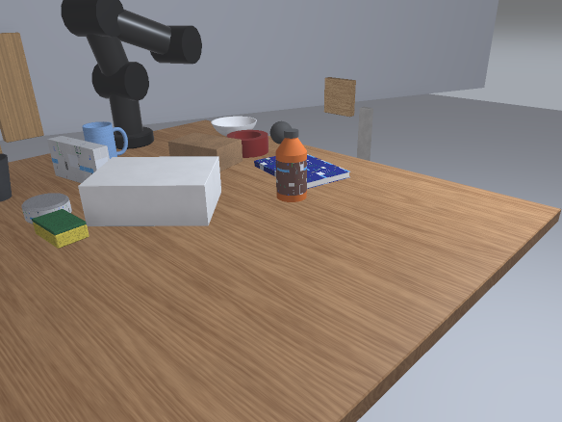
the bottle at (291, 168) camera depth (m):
0.932
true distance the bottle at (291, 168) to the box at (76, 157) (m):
0.508
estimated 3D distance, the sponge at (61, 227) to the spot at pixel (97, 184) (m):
0.101
